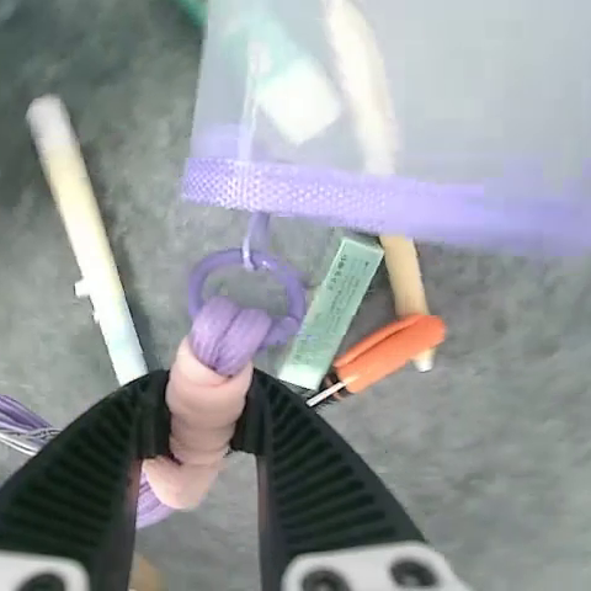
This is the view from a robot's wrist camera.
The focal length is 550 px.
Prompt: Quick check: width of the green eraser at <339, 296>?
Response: 16 mm

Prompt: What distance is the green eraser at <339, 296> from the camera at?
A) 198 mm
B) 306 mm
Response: A

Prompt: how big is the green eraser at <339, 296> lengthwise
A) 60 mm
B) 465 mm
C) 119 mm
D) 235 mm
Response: A

